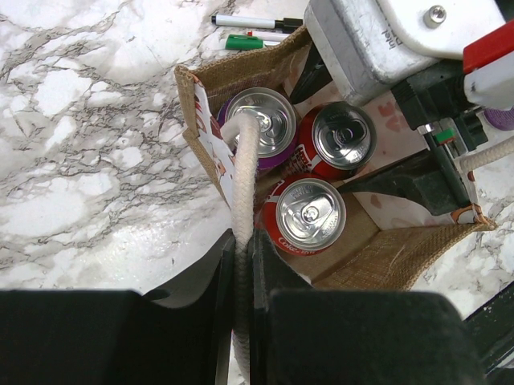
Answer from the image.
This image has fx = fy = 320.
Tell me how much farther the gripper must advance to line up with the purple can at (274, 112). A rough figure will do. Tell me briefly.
0.12 m in the pointing direction.
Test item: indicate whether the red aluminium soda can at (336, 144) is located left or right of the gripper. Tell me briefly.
The answer is right.
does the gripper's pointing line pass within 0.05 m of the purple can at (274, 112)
yes
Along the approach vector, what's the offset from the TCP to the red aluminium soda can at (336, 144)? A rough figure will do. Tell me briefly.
Roughly 0.10 m ahead of the tips.
